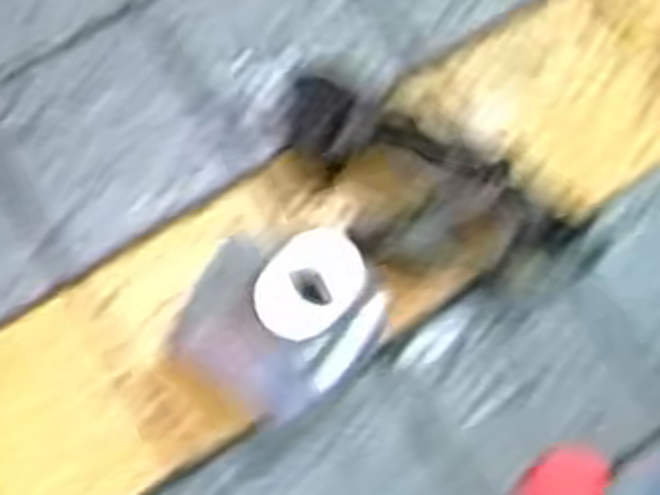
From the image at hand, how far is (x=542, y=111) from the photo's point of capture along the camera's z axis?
1.09 meters

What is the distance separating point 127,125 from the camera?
3.384ft

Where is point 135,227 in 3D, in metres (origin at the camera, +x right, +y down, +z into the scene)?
(-0.138, -0.015, 1.006)

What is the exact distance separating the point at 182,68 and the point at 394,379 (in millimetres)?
275

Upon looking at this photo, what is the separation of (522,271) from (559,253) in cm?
3.0

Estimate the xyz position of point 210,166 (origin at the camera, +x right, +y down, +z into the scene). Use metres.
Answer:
(-0.086, -0.059, 1.023)

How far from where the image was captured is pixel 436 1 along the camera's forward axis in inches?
43.14

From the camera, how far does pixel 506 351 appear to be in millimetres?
1034

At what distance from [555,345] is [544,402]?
1.69 inches

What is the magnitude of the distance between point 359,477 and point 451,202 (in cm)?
19.9

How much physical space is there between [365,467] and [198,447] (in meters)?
0.12

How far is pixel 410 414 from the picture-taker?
101.2cm

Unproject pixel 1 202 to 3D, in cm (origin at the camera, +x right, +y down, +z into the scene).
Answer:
(-23.3, -3.2, 99.0)

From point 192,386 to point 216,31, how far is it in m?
0.27

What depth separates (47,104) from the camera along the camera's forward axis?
1.02 metres

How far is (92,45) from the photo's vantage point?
103.8 cm

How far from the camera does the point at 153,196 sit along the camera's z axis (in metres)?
1.01

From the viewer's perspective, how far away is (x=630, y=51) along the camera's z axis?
112.1cm
